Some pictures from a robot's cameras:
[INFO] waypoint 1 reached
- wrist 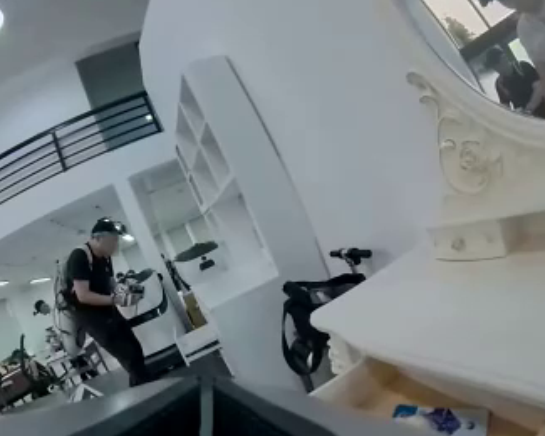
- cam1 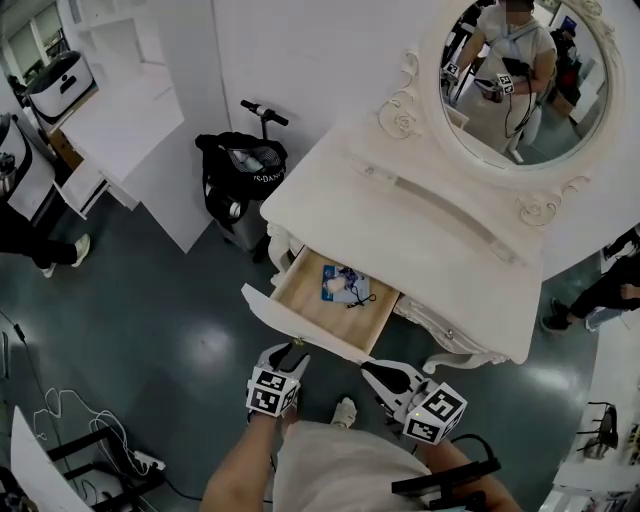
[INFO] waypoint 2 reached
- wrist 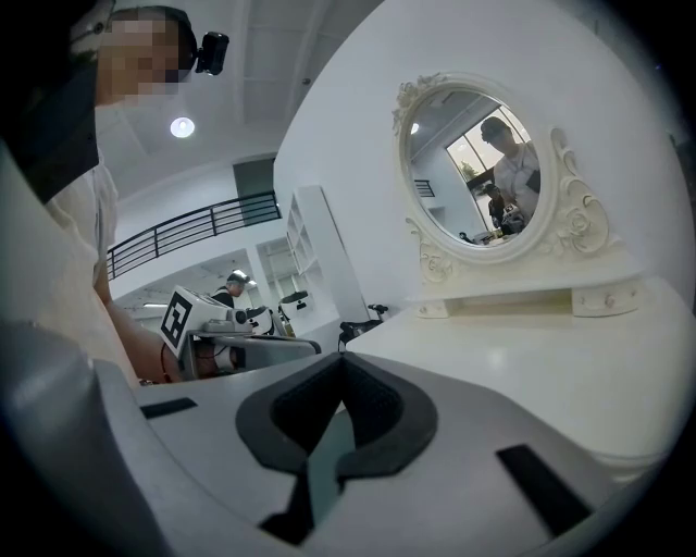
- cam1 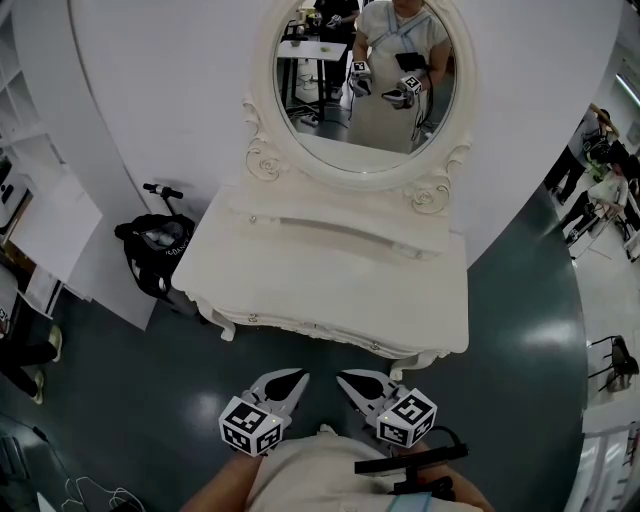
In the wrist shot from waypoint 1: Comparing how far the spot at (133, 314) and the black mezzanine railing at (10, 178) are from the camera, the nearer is the spot at (133, 314).
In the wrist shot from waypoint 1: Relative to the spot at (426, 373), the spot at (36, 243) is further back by 269 centimeters.
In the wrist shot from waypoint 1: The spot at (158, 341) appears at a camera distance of 224 centimeters.
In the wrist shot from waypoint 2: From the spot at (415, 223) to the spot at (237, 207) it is 422 centimeters.
